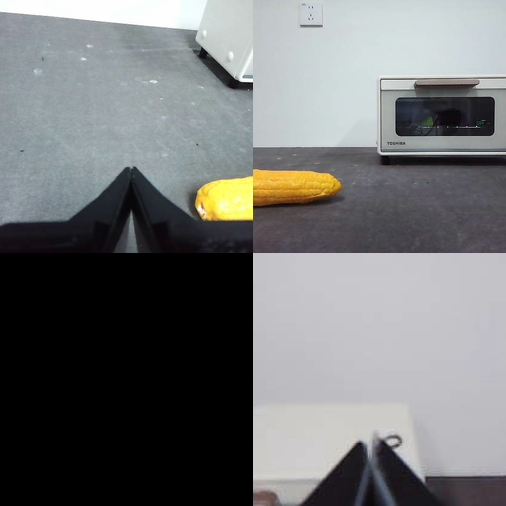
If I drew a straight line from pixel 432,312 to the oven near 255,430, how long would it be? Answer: 35.8 cm
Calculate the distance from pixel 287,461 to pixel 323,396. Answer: 34.6 cm
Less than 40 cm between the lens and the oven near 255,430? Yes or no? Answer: no
